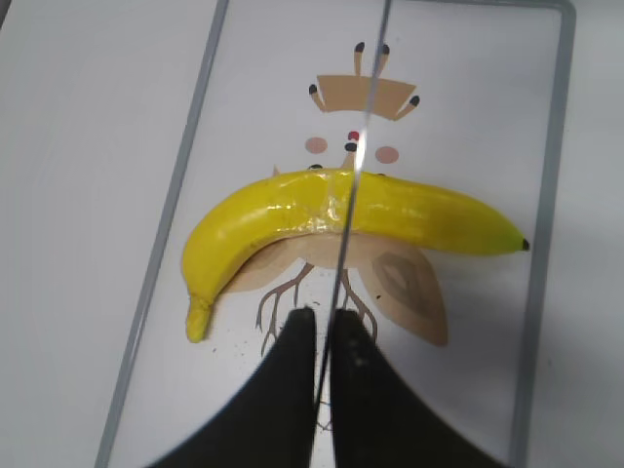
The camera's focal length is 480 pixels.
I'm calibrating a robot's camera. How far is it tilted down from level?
About 74 deg.

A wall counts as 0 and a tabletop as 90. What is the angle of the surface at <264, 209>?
About 80 deg.

